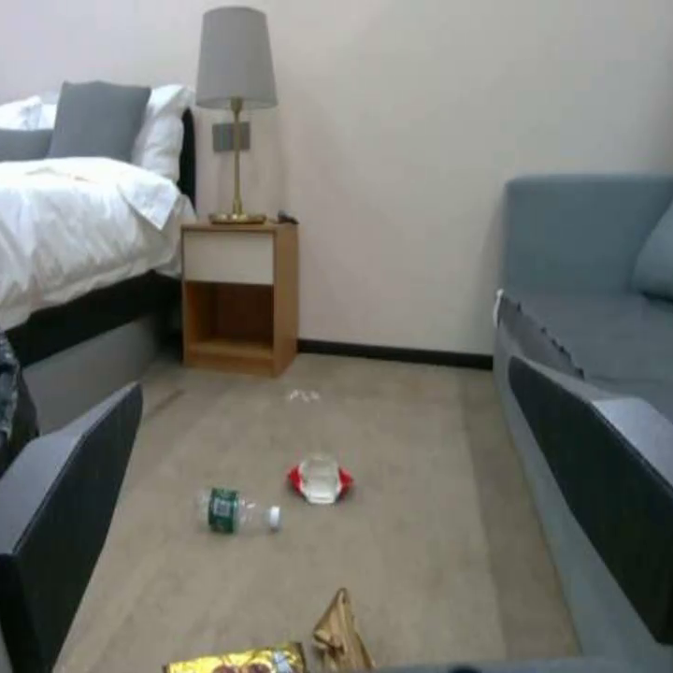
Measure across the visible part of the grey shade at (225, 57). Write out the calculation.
Real size ≈ 26.4 cm
Edges: (199, 57), (271, 57)
Apparent size = 271 − 199 = 72 px
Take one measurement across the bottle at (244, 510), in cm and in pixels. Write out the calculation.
Real size ≈ 17.9 cm
Edges: (196, 510), (279, 510)
Apparent size = 279 − 196 = 83 px
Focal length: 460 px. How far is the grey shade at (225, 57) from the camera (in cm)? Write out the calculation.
Depth = focal length × real size ÷ apparent size = 460 × 26.4 ÷ 72 = 168.7 cm
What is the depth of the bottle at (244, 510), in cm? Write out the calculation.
Depth = focal length × real size ÷ apparent size = 460 × 17.9 ÷ 83 = 99.2 cm
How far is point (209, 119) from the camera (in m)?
2.029
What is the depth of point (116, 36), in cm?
208.7
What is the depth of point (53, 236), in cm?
119.9
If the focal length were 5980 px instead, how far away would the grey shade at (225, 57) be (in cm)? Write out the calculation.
Depth = focal length × real size ÷ apparent size = 5980 × 26.4 ÷ 72 = 2192.7 cm
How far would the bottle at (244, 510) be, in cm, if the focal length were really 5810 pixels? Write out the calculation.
Depth = focal length × real size ÷ apparent size = 5810 × 17.9 ÷ 83 = 1253.0 cm
